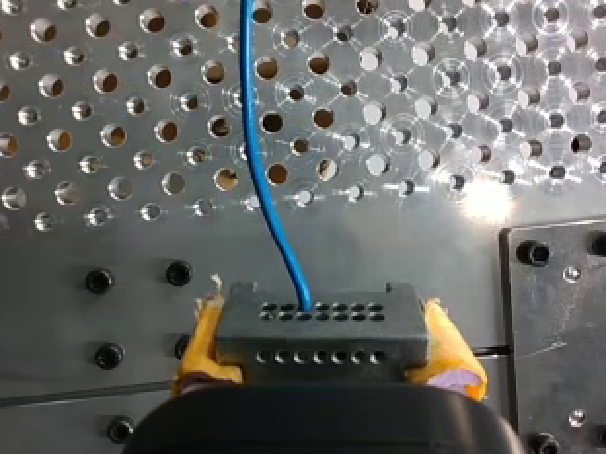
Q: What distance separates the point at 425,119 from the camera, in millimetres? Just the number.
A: 229
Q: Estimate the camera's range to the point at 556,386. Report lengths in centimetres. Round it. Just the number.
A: 24
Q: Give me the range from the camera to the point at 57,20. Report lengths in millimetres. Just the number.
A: 221
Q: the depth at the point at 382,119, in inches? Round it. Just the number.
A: 9
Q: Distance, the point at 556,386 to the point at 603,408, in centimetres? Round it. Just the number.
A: 2
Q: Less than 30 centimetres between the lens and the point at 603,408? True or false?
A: True
